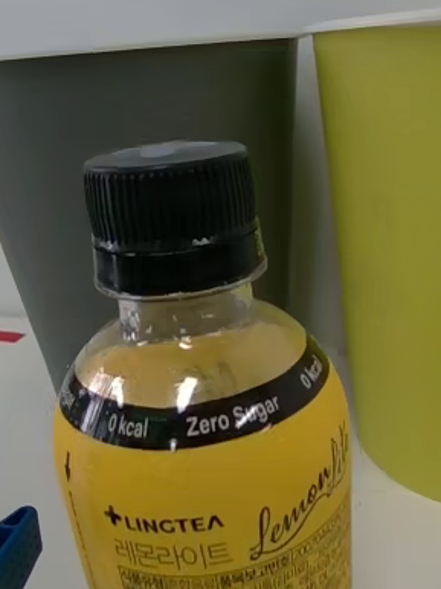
<question>So how far away from us is the bottle @ <211, 513> in this picture?</question>
<answer>About 99 mm</answer>
<question>What's the range from the camera to the spot at pixel <12, 569>?</question>
<answer>About 123 mm</answer>
<question>Report the point-to-point distance between the spot at pixel <154, 522> and the bottle @ <211, 513>.</question>
<answer>About 10 mm</answer>
<question>I'm wondering how far the spot at pixel <139, 284> is from the spot at pixel <12, 569>.</question>
<answer>About 70 mm</answer>
<question>Range to the spot at pixel <139, 284>?</question>
<answer>About 102 mm</answer>
<question>If I'm looking through this camera, how far away is the spot at pixel <154, 522>?</question>
<answer>About 101 mm</answer>
<question>the depth at the spot at pixel <405, 168>?</question>
<answer>About 240 mm</answer>
